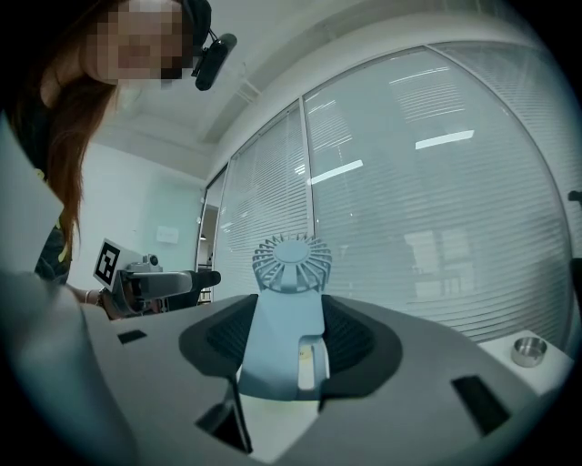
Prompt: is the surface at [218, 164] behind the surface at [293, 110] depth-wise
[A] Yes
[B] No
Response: [A] Yes

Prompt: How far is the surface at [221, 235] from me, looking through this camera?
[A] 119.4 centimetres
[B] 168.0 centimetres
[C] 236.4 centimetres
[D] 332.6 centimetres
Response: [A] 119.4 centimetres

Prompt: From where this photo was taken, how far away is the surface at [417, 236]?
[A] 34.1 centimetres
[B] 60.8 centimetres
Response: [A] 34.1 centimetres

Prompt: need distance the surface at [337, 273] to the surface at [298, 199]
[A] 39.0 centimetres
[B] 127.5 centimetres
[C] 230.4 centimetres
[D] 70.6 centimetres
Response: [A] 39.0 centimetres

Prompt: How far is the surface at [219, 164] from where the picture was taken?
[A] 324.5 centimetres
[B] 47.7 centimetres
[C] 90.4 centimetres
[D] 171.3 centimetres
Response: [D] 171.3 centimetres

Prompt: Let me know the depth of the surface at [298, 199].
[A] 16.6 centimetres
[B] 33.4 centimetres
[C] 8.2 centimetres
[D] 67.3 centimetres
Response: [D] 67.3 centimetres

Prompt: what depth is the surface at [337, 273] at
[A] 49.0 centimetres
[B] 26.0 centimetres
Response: [A] 49.0 centimetres

